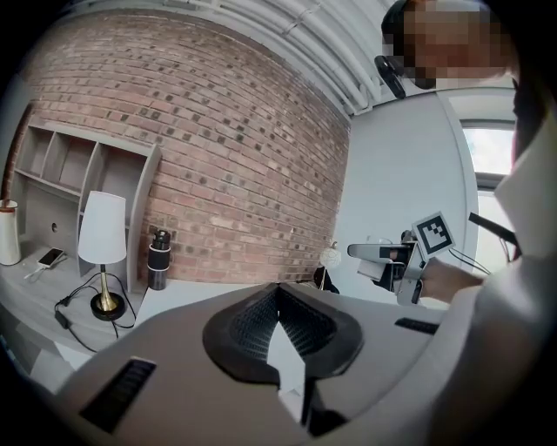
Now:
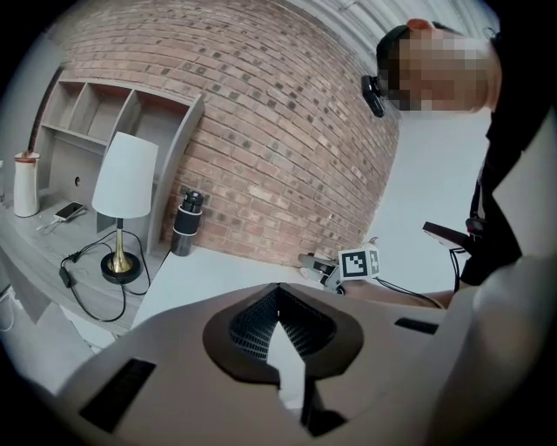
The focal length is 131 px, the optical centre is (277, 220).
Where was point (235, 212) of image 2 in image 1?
[201, 242]
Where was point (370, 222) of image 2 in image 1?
[333, 227]
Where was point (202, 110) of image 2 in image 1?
[159, 154]
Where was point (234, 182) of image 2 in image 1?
[196, 216]
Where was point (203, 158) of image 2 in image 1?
[165, 199]
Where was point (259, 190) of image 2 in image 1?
[220, 219]
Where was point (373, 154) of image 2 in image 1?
[324, 166]
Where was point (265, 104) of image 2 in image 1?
[215, 140]
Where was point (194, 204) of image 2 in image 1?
[162, 242]
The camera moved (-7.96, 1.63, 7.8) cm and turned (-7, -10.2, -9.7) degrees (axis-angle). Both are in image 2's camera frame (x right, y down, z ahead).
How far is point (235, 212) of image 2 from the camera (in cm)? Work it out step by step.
In image 1: (201, 242)
Lens distortion: too large to triangulate
Estimated depth ≈ 59.3 cm
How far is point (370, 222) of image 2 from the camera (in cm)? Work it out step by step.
In image 1: (333, 227)
Lens distortion: too large to triangulate
Estimated depth ≈ 102.8 cm
